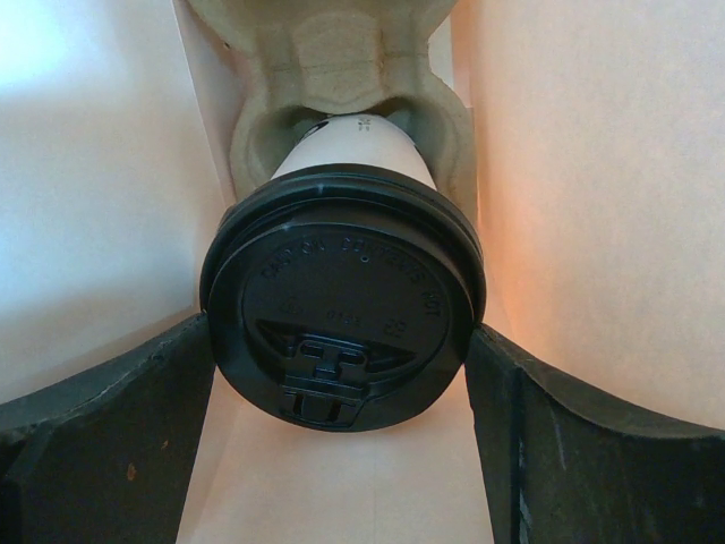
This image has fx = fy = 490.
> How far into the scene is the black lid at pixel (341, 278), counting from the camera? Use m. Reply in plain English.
The black lid at pixel (341, 278) sits 0.128 meters from the camera.
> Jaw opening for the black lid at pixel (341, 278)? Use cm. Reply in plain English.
A grasp on the black lid at pixel (341, 278) requires a jaw opening of about 7.5 centimeters.
